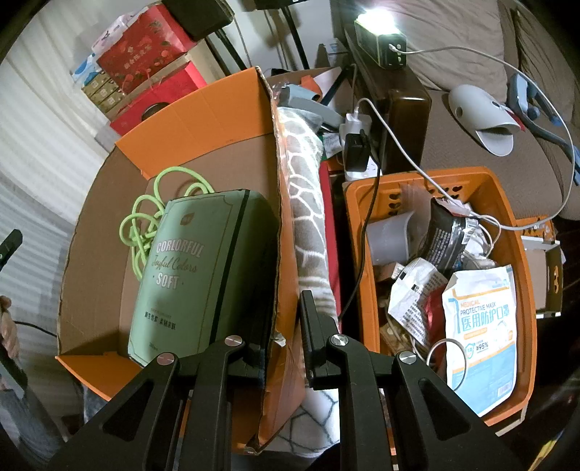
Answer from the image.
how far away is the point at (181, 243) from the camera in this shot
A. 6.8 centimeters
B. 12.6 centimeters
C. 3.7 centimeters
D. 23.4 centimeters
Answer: B.
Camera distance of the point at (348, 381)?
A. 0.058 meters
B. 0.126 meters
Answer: A.
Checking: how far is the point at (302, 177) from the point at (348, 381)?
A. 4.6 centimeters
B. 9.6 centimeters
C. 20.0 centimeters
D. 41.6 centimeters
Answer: C.
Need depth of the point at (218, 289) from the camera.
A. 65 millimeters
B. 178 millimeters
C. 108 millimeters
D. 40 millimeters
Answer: C.
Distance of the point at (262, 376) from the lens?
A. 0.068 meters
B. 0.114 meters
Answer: A.
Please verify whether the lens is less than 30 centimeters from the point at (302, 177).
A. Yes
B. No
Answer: A.
